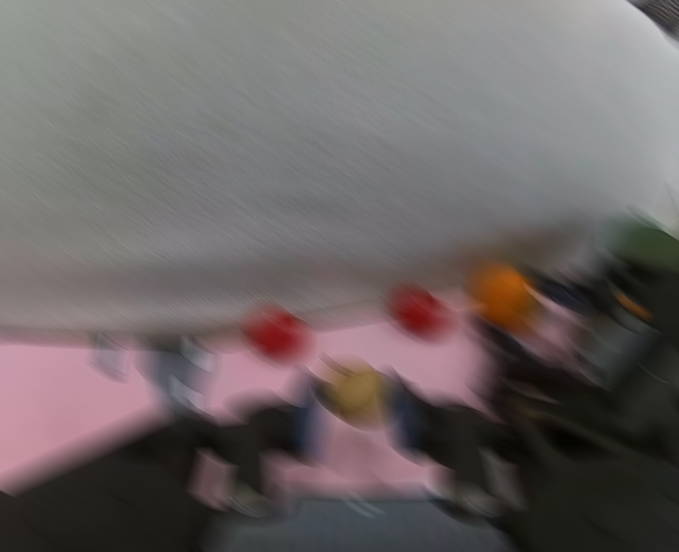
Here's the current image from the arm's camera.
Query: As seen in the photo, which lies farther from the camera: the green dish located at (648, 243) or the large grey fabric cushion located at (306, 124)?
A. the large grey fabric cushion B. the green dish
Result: B.
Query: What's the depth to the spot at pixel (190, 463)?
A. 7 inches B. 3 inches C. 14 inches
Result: B.
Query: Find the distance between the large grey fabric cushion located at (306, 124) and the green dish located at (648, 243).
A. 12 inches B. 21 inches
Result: A.
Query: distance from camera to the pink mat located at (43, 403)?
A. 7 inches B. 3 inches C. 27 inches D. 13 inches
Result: A.
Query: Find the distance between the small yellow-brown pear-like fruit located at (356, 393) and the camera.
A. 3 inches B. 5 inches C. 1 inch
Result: B.
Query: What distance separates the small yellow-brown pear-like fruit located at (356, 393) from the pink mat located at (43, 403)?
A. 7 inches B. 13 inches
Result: A.
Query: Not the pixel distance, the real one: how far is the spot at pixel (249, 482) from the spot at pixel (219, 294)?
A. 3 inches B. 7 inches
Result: B.
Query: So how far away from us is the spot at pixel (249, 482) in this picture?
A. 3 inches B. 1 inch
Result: A.
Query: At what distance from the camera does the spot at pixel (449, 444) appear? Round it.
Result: 3 inches
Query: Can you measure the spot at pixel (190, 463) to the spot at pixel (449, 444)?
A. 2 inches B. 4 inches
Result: A.
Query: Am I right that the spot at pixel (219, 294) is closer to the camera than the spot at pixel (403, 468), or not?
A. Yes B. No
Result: B.
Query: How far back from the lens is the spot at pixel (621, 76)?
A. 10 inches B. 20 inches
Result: A.
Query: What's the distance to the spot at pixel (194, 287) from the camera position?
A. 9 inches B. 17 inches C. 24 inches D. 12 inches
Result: A.
